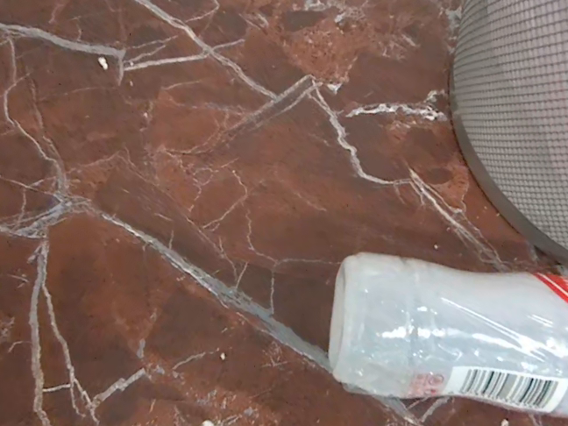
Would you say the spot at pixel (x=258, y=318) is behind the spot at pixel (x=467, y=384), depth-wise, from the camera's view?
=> yes
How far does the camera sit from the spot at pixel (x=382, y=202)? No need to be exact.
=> That's 31 centimetres.
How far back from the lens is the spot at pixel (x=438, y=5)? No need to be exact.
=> Roughly 36 centimetres from the viewpoint.
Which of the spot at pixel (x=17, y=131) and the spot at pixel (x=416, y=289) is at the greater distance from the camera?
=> The spot at pixel (x=17, y=131) lies farther out.
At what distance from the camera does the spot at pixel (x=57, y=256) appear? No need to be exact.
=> About 31 centimetres from the camera.
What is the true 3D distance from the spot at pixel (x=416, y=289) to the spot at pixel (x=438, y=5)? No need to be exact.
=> About 20 centimetres apart.
